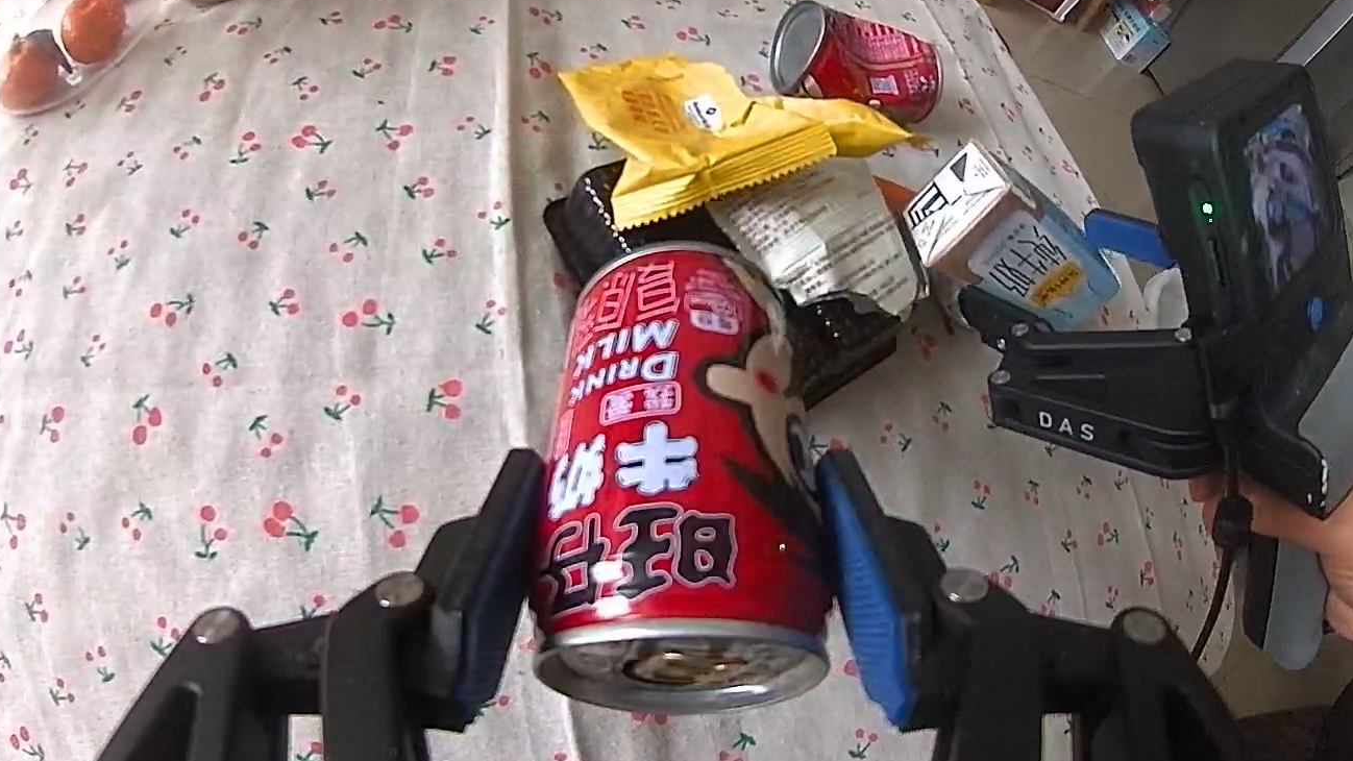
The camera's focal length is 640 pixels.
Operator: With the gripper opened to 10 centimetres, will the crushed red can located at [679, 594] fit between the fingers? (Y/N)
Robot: Y
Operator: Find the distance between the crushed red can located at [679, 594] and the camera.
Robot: 8.1 centimetres
